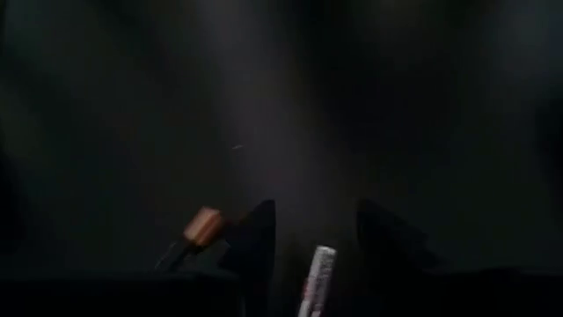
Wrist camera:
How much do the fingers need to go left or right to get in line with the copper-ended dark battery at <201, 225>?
Left 0.051m.

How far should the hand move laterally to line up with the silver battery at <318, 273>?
Right 0.006m.

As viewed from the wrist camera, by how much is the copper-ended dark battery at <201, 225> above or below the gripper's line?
Down 0.024m.

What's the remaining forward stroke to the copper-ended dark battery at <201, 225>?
0.024m.

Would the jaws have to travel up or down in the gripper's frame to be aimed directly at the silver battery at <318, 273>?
Down.

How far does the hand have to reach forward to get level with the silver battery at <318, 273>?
0.011m.

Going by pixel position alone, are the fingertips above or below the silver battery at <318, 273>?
Above.

